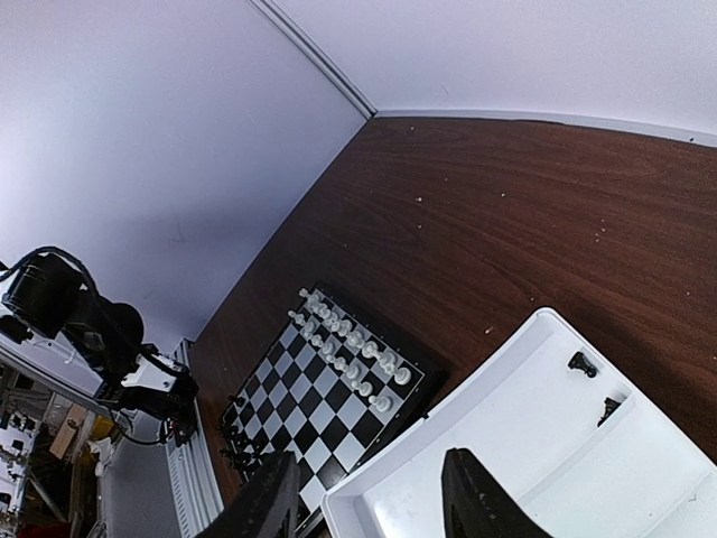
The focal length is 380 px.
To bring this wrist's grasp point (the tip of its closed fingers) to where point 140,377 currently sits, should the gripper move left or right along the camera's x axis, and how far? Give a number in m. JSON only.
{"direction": "left", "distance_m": 0.272}

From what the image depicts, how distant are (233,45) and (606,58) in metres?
0.715

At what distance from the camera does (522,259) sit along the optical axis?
0.370 meters

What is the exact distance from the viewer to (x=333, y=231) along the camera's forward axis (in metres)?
0.658

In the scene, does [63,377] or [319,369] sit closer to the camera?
[319,369]

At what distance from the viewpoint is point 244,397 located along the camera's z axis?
529 mm

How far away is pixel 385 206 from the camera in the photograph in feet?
1.937

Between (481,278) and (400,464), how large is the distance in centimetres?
20.8

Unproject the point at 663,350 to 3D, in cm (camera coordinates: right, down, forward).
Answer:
(23.3, 6.5, 22.7)

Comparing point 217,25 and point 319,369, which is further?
point 217,25

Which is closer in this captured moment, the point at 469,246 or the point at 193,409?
the point at 469,246

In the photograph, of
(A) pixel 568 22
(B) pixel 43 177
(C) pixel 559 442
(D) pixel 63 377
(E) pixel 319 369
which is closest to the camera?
(C) pixel 559 442

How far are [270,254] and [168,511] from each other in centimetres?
55.1

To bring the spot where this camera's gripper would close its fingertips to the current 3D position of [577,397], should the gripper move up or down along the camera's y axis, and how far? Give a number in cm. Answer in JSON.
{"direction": "down", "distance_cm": 4.9}

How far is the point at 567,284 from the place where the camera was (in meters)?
0.320

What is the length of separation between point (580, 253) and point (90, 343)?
518mm

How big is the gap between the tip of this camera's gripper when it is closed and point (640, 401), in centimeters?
22.1

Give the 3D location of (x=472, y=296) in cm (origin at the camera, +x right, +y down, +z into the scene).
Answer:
(11.3, 3.2, 38.9)

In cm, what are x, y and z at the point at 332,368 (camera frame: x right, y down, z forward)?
(-3.8, 12.2, 44.3)

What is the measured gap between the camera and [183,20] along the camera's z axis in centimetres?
62.3

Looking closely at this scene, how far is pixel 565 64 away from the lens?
1.236 feet

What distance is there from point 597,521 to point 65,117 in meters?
0.988

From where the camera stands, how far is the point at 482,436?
0.292 metres

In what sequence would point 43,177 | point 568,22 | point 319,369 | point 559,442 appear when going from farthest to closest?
point 43,177
point 319,369
point 568,22
point 559,442

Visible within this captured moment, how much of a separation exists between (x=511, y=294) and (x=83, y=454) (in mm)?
1233

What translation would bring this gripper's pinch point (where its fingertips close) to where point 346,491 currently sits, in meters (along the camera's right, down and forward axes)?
(-0.018, 0.158, 0.224)

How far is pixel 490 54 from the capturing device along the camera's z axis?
1.503 feet
